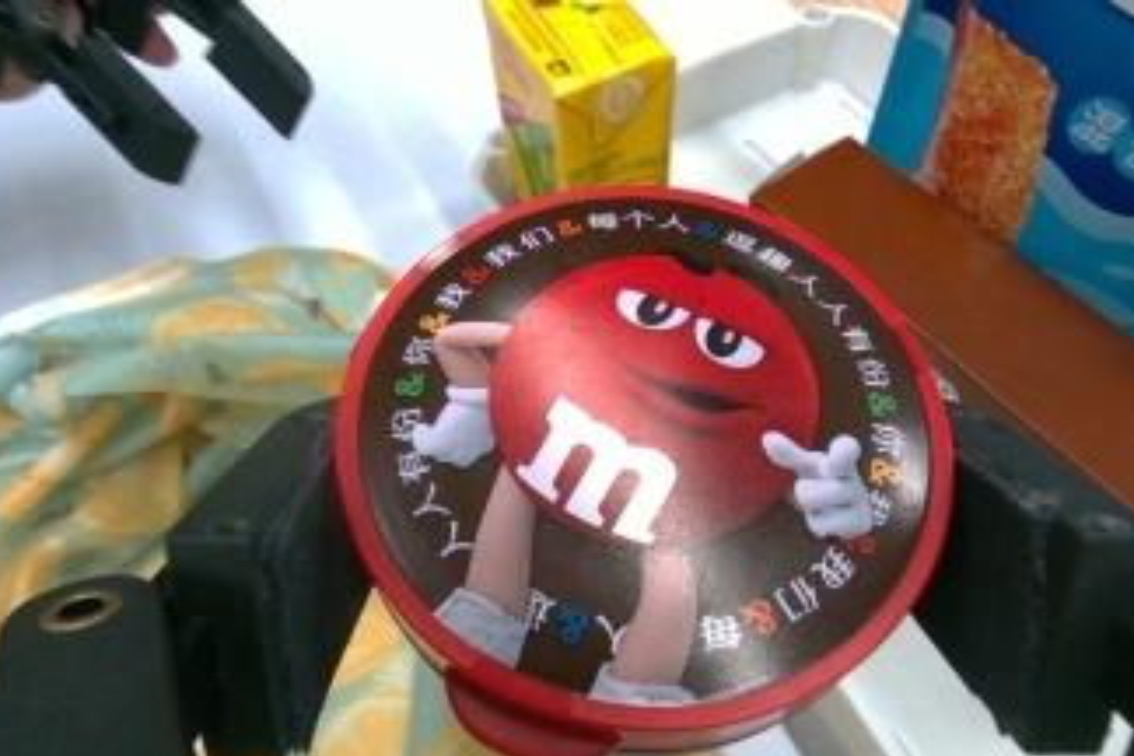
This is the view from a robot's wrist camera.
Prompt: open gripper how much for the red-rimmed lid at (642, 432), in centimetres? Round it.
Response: 6 centimetres

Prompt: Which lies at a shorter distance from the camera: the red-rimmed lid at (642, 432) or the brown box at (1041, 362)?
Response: The red-rimmed lid

